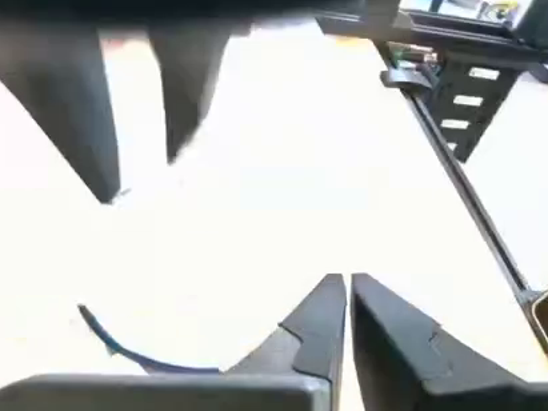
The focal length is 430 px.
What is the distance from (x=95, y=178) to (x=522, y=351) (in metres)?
0.263

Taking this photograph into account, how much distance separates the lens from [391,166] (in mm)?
374

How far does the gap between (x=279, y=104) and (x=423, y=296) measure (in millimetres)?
230

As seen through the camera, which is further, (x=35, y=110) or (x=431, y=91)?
(x=431, y=91)

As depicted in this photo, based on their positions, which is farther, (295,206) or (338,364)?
(295,206)

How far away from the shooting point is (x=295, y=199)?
32.5 cm

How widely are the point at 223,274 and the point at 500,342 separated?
180mm

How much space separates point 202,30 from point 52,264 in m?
0.206

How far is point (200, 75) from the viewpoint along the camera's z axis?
106mm

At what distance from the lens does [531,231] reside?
1.529 metres

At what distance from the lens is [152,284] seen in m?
0.255

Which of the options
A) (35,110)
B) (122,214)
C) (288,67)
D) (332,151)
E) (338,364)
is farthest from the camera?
(288,67)

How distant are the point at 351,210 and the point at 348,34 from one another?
32.9 centimetres

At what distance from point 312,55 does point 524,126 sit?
2.017 meters

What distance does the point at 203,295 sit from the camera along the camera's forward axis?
0.255 meters

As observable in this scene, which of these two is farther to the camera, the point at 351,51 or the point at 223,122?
the point at 351,51

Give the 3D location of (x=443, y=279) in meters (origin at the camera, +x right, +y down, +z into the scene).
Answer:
(0.117, 0.051, 0.289)

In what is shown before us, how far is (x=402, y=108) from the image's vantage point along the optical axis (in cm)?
45.0

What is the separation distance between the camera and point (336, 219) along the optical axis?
1.037ft

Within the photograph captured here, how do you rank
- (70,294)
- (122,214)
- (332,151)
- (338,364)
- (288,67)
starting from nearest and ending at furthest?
(338,364)
(70,294)
(122,214)
(332,151)
(288,67)

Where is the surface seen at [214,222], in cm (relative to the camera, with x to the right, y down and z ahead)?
(-4.0, 1.1, 29.7)

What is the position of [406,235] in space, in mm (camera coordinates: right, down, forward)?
(99, 22, 315)

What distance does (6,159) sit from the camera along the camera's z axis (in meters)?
0.310
